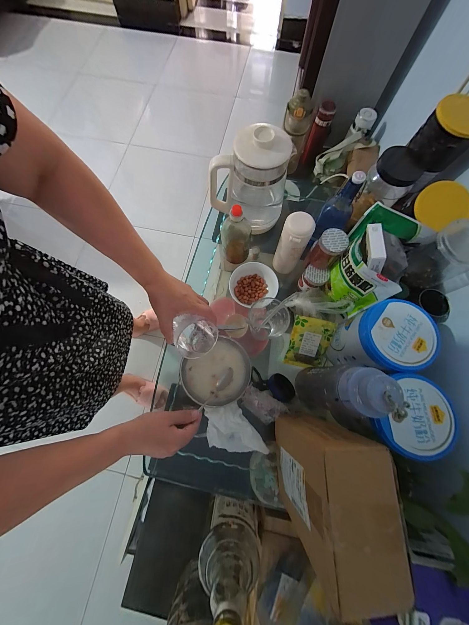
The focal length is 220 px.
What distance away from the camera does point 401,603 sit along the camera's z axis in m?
0.235

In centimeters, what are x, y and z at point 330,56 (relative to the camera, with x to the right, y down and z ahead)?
(33.7, -90.0, 77.1)

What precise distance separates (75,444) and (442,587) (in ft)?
1.651

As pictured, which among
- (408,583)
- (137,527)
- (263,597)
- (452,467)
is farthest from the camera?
(137,527)

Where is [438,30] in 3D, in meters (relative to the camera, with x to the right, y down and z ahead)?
(0.599, -0.831, 0.645)

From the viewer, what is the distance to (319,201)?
702mm

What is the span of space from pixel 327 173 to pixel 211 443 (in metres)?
1.000

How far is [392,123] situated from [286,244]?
840mm

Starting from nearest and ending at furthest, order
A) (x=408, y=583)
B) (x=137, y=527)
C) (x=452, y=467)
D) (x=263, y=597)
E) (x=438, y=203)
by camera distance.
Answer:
(x=408, y=583) → (x=452, y=467) → (x=438, y=203) → (x=263, y=597) → (x=137, y=527)

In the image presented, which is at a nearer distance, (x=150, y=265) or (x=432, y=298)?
(x=150, y=265)

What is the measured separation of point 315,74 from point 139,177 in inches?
46.29

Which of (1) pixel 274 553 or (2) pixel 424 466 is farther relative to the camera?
(1) pixel 274 553

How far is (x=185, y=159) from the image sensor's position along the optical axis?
1444mm

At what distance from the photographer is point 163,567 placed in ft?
2.336

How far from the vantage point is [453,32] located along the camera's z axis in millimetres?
639

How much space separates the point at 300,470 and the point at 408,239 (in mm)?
457

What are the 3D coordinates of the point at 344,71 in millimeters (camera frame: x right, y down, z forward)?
(396, -867, 788)

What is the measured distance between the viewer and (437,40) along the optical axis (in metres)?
0.660

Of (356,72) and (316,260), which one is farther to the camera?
(356,72)

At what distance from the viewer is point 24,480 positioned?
0.822 feet

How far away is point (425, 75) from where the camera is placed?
2.378 feet

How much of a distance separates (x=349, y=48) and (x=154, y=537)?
183.9 cm

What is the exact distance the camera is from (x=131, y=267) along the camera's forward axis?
36.3 centimetres
